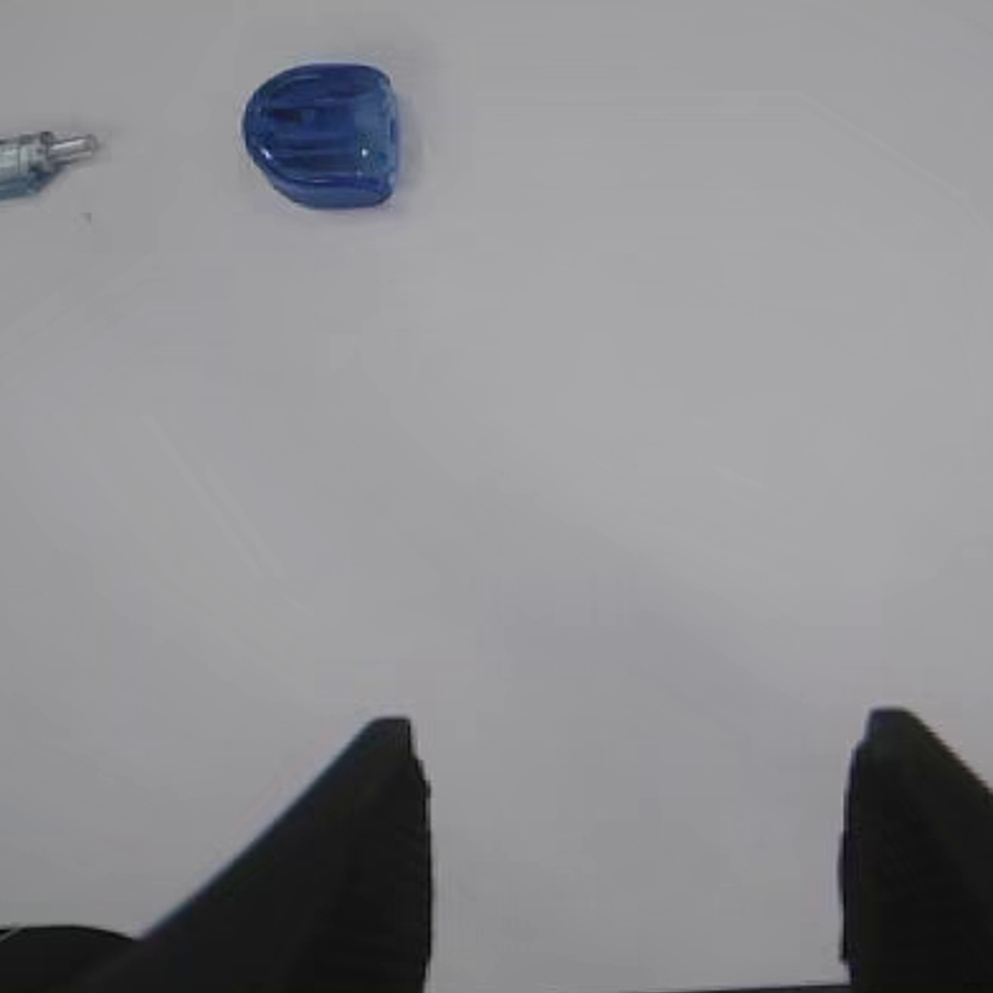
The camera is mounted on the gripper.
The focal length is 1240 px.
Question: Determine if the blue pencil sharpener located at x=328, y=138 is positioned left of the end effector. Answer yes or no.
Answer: yes

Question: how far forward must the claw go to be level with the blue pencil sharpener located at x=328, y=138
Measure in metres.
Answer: The blue pencil sharpener located at x=328, y=138: 0.251 m.

